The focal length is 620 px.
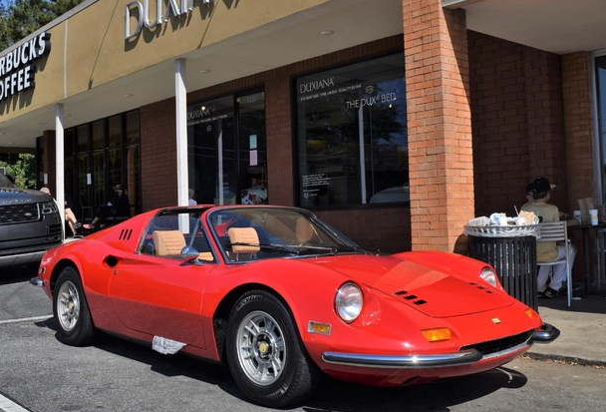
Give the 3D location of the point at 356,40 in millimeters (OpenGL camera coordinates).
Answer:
(817, 2534, -9461)

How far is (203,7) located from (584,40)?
17.8 feet

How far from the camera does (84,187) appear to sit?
18.1m

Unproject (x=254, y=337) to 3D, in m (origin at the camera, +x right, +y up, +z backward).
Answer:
(-0.30, -0.82, -3.84)

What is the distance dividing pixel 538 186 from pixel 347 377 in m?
4.91

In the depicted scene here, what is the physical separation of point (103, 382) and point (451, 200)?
12.7 ft

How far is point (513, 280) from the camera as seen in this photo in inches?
227

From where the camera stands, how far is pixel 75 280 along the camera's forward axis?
18.0 ft

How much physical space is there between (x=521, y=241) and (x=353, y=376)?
3.03 meters

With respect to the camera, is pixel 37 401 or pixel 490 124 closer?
pixel 37 401

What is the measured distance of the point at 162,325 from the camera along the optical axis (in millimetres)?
4454

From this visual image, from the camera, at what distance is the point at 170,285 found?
14.6 feet

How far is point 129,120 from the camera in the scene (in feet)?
51.6

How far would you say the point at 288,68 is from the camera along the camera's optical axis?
11212 millimetres

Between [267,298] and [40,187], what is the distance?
18.7 metres

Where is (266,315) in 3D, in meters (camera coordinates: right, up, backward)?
(-0.22, -0.67, -3.76)

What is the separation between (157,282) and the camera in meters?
4.56

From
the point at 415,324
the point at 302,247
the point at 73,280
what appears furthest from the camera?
the point at 73,280

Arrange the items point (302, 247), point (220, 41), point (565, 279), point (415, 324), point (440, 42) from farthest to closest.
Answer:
point (220, 41)
point (565, 279)
point (440, 42)
point (302, 247)
point (415, 324)

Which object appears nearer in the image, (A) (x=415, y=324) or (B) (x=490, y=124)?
(A) (x=415, y=324)

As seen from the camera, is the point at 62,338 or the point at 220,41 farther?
the point at 220,41

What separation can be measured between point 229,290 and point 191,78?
8.65 meters

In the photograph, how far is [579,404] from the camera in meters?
3.82
